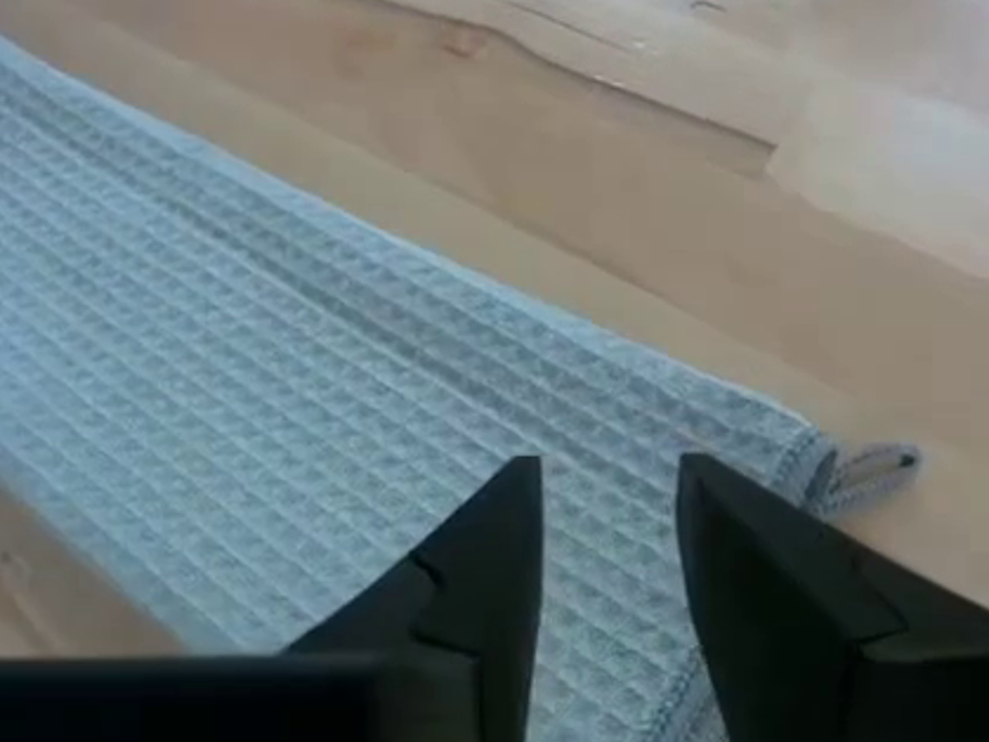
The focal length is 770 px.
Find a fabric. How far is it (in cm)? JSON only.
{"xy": [227, 374], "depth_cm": 20.8}
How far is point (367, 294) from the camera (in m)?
0.215
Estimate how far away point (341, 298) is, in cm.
21.6
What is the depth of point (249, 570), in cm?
19.0
